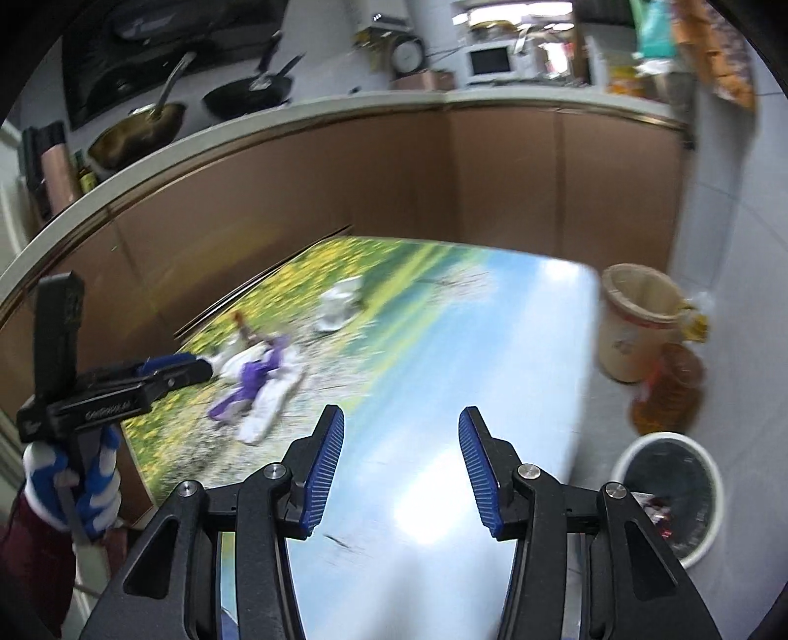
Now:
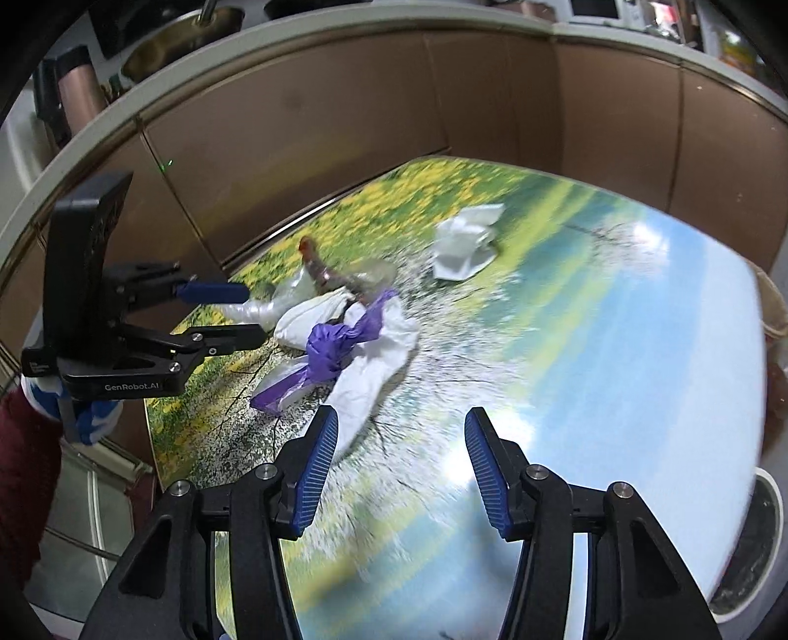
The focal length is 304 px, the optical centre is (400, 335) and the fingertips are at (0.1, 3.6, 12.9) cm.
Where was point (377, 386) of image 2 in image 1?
[281, 395]
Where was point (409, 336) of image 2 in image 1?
[299, 366]
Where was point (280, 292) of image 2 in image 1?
[222, 349]
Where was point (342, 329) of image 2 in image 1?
[260, 364]
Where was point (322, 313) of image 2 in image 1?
[249, 357]
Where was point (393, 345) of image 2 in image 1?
[290, 371]
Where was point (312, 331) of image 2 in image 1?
[243, 367]
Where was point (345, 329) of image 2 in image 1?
[262, 364]
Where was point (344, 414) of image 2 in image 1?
[263, 411]
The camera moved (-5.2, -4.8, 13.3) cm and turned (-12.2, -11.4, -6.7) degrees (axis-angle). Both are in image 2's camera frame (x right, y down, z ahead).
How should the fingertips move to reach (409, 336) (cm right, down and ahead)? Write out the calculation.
In image 1: (299, 366)
Lens distortion: too large to triangulate
Estimated depth ≈ 22.2 cm
Right of the camera = (x - centre x) · depth / focal length = (409 - 400) · 22.2 / 304 = 0.7 cm
Down from the camera = (y - centre y) · depth / focal length = (336 - 335) · 22.2 / 304 = 0.1 cm
From the fingertips = (right, down, depth) - fingertips = (0.7, 0.1, 22.2) - (0.1, 3.6, 12.9) = (0.6, -3.5, 9.3) cm
Between the fingers? no
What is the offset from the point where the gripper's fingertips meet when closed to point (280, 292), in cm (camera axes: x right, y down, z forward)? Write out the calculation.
In image 1: (222, 349)
Lens distortion: too large to triangulate
Estimated depth ≈ 26.3 cm
Right of the camera ≈ -11.1 cm
Down from the camera ≈ -4.0 cm
From the fingertips = (right, down, depth) - fingertips = (-11.1, -4.0, 26.3) - (0.1, 3.6, 12.9) = (-11.2, -7.6, 13.4) cm
Between the fingers? no
